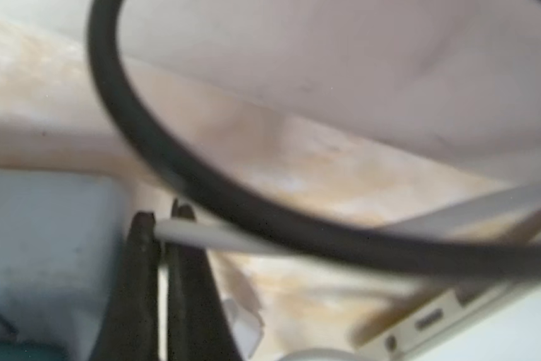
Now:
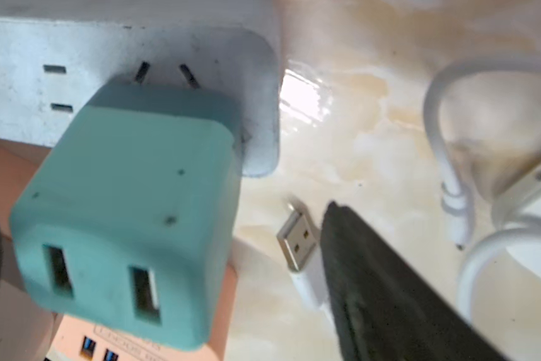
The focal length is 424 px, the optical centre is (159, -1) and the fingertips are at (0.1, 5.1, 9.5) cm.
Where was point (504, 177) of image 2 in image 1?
[359, 326]
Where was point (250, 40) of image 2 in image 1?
[82, 298]
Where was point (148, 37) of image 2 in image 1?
out of view
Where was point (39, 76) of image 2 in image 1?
out of view
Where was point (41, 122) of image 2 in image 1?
out of view
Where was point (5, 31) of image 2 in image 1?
out of view
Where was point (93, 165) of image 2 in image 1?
out of view
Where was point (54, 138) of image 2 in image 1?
out of view
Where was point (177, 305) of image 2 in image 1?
out of view
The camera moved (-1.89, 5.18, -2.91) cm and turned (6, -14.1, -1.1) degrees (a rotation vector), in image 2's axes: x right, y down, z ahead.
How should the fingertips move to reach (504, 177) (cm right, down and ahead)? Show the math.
In image 1: (359, 326)
Lens distortion: small
Corrected for the turn = (359, 326) rotated by (-6, 14.1, 1.1) degrees = (530, 480)
Shift in y = 480 - 177 = 303 px
Pixels from centre = 480 - (-1) = 481 px
Depth = (focal length × move down - pixels from centre × move ahead) / shift = (424 × 5.18 - 481 × (-2.91)) / 303 = (2196.32 - (-1399.71)) / 303 = 3596.03 / 303 = 11.9 cm
Right of the camera ≈ 9.7 cm
Down from the camera ≈ 4.7 cm
From the fingertips = (right, down, depth) - fingertips = (9.7, 4.7, 11.9) - (0.1, 5.1, 9.5) = (9.6, -0.4, 2.4) cm
Between the fingers? no
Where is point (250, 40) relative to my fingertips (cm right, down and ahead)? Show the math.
In image 1: (82, 298)
Lens distortion: small
Corrected for the turn = (82, 298) rotated by (-6, 14.1, 1.1) degrees = (179, 363)
Shift in y = 363 - 40 = 323 px
Pixels from centre = 363 - (-1) = 364 px
Depth = (focal length × move down - pixels from centre × move ahead) / shift = (424 × 5.18 - 364 × (-2.91)) / 323 = (2196.32 - (-1059.24)) / 323 = 3255.56 / 323 = 10.1 cm
Right of the camera = (x - centre x) × depth / focal length = (250 - 159) × 10.1 / 424 = 2.2 cm
Down from the camera = (y - centre y) × depth / focal length = (40 - (-1)) × 10.1 / 424 = 1.0 cm
From the fingertips = (right, down, depth) - fingertips = (2.2, 1.0, 10.1) - (0.1, 5.1, 9.5) = (2.1, -4.1, 0.6) cm
Between the fingers? no
